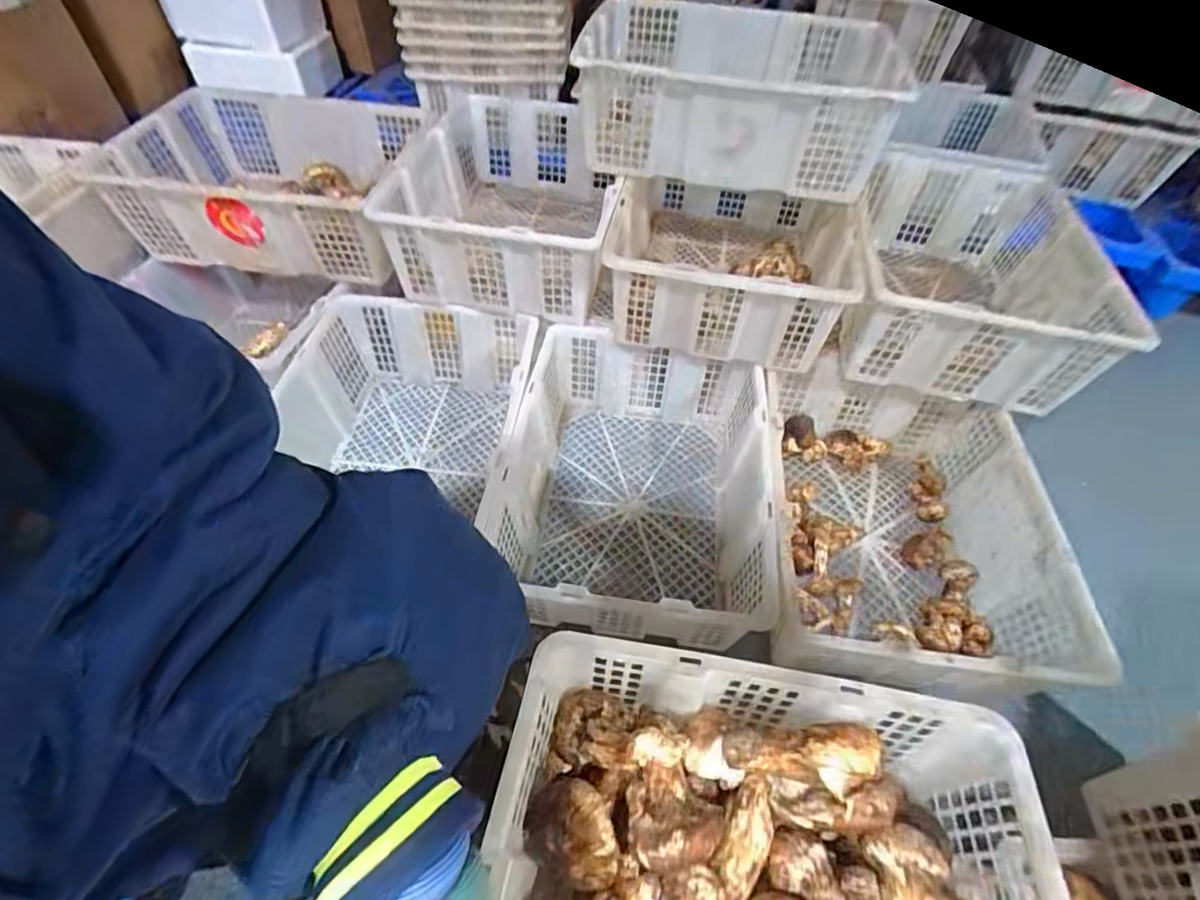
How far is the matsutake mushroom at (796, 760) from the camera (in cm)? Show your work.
Edges: (725, 764), (883, 757)
True size ≈ 11.4 cm
Size in pixels = √((883 - 725)² + (764 - 757)²) = 158 px
Focal length ≈ 560 px
Depth = focal length · true size / size in pixels = 560 · 11.4 / 158 = 40.4 cm
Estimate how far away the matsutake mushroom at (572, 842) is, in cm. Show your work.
Edges: (572, 777), (573, 892)
True size ≈ 8.0 cm
Size in pixels = √((573 - 572)² + (892 - 777)²) = 115 px
Depth = focal length · true size / size in pixels = 560 · 8.0 / 115 = 39.0 cm
